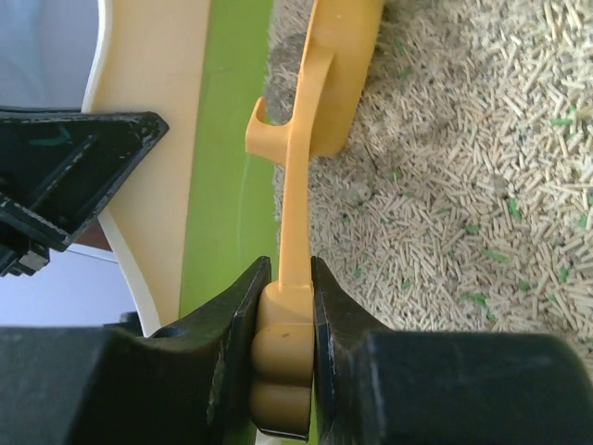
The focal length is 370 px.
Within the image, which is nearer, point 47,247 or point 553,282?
point 553,282

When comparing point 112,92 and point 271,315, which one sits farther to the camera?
point 112,92

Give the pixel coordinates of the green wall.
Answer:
(227, 186)

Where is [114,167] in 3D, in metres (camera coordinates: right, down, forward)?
(-0.102, -0.029, 0.194)

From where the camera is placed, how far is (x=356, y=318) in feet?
0.296

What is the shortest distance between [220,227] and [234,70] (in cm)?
10.6

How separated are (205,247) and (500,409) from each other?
0.789 feet

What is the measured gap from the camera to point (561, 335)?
143 millimetres

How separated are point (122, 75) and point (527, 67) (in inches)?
7.95

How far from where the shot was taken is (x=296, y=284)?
0.361 ft

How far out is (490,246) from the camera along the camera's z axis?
169 mm

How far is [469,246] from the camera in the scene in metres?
0.177

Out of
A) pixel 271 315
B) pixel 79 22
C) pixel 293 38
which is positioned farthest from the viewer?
pixel 79 22

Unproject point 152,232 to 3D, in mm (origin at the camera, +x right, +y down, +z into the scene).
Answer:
(-95, 7, 227)

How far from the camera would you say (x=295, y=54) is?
0.767ft

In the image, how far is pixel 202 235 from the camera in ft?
0.826

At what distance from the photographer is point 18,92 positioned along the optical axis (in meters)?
0.266

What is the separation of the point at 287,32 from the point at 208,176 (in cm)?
10.6

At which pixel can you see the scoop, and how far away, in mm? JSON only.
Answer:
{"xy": [343, 74], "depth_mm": 168}
